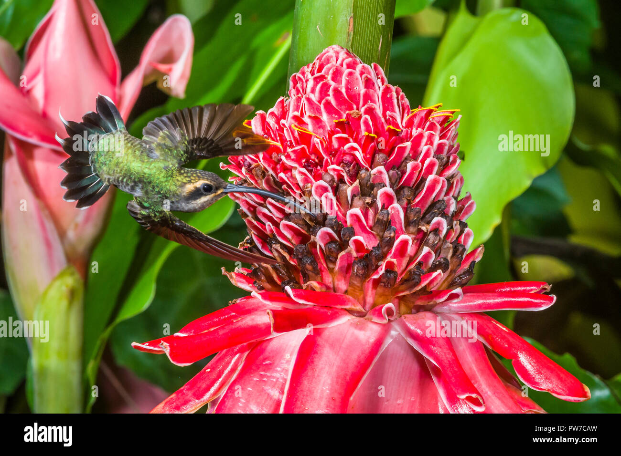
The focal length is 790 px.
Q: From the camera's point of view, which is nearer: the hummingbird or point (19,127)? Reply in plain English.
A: The hummingbird.
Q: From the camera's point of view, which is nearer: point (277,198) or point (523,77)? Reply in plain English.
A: Point (277,198).
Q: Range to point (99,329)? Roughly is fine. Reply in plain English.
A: It's about 20 inches away.
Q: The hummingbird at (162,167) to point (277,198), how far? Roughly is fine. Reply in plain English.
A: It comes to 2 inches.
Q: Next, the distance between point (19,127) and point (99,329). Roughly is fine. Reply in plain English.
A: Best guess: 5 inches.
